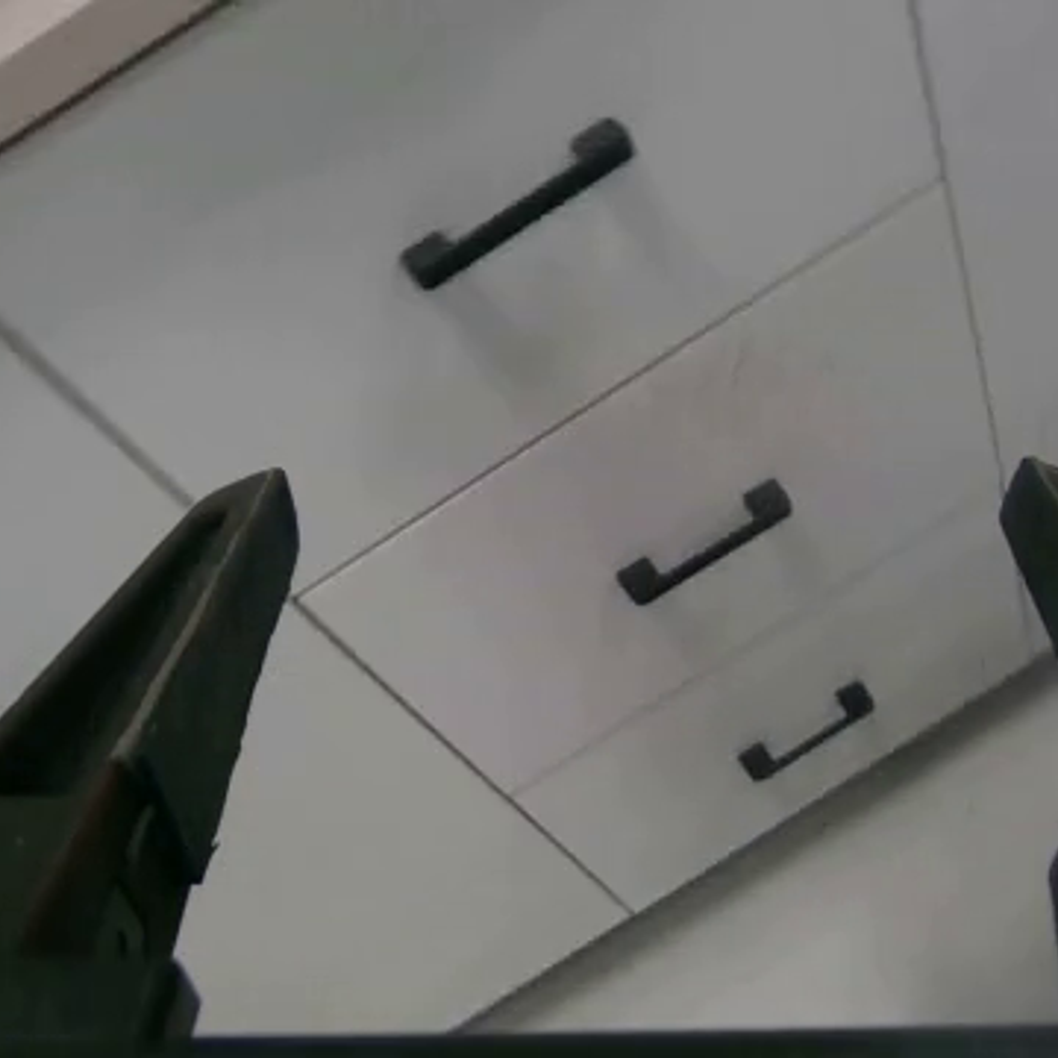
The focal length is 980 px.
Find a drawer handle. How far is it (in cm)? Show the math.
Position in the image: (433, 260)
Opposite edges: (413, 274), (626, 132)
Size in pixels = sqrt((626 - 413)**2 + (274 - 132)**2) = 256 px
True size ~ 9.7 cm
Distance from the camera = focal length * true size / size in pixels = 980 * 9.7 / 256 = 37.1 cm
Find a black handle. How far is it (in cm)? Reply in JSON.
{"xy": [759, 765], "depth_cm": 66.0}
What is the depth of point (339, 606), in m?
0.466
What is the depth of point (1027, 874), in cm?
74.3
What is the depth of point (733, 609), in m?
0.573
